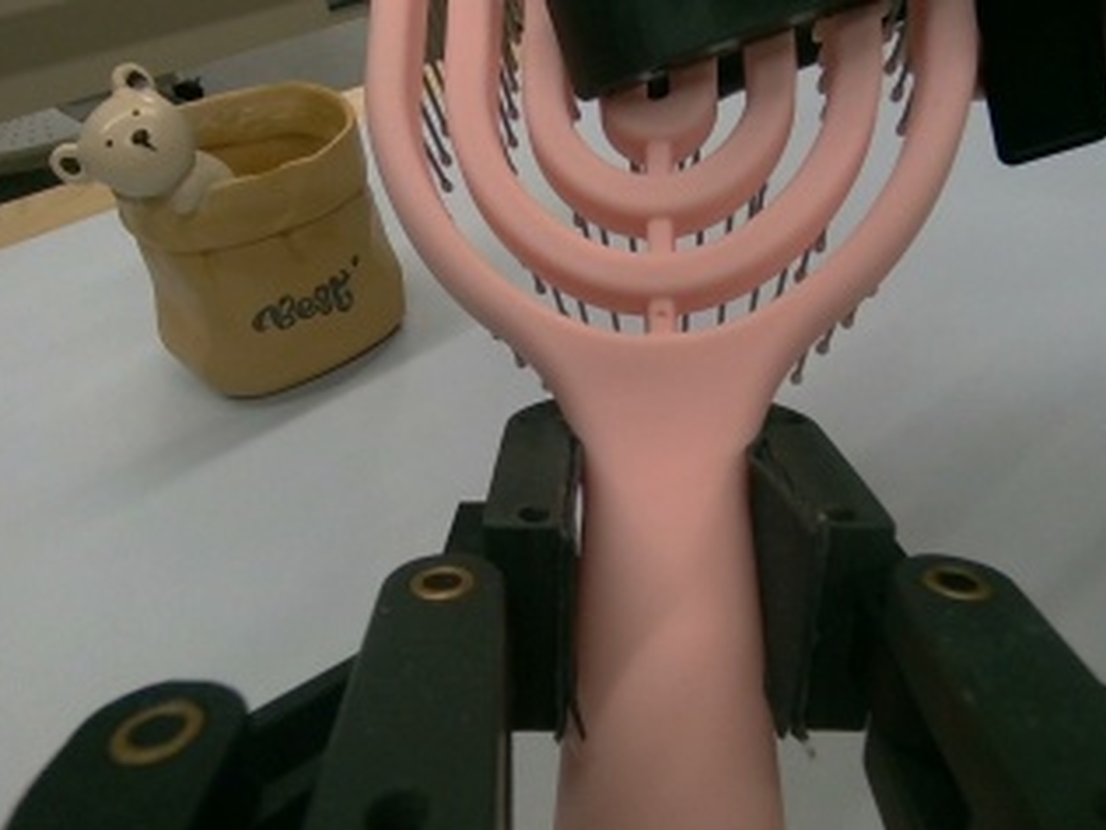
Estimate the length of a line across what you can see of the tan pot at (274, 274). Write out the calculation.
Real size ≈ 10.2 cm
Edges: (218, 95), (300, 385)
Size in pixels = sqrt((300 - 218)^2 + (385 - 95)^2) = 301 px
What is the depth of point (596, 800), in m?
0.077
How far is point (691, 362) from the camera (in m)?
0.080
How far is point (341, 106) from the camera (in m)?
0.245
